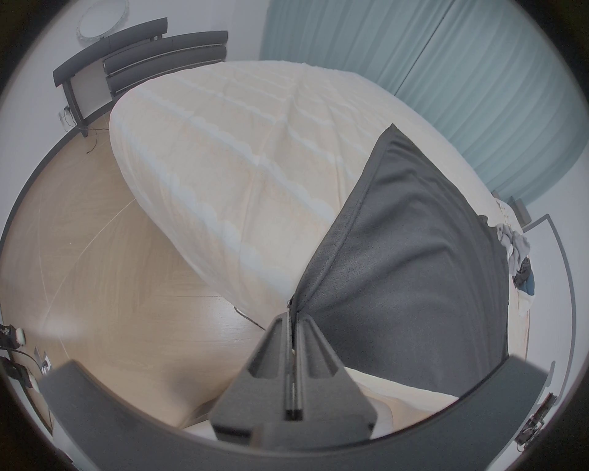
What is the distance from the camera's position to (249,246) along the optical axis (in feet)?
0.395

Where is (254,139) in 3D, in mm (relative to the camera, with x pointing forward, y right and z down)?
(163, -44, -111)

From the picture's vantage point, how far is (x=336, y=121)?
235 millimetres

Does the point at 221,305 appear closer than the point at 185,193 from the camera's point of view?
No

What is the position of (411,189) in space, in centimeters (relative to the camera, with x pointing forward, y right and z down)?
(19.7, 17.4, -6.9)

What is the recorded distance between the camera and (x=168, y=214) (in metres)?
0.147

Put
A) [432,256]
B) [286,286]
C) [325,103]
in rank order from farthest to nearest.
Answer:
[325,103]
[432,256]
[286,286]

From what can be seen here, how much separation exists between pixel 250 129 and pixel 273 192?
4.06 inches

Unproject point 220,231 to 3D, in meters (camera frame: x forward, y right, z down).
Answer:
(0.123, -0.060, -0.004)

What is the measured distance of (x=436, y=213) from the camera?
0.194m

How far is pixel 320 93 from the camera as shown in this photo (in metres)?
0.292

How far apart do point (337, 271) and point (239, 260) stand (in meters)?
0.077

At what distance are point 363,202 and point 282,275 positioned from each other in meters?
0.111

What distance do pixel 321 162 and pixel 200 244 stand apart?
0.157 m

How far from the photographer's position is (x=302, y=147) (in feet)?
0.583

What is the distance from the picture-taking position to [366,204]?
0.512ft

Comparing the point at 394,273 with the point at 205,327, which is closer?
the point at 394,273

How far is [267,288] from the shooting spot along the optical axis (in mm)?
120

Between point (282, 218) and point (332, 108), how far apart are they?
285 millimetres

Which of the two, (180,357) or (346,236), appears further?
(180,357)

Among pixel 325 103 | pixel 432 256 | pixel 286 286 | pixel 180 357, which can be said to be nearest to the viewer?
pixel 286 286

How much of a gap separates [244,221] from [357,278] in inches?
3.98

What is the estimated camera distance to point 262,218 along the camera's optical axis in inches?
5.01
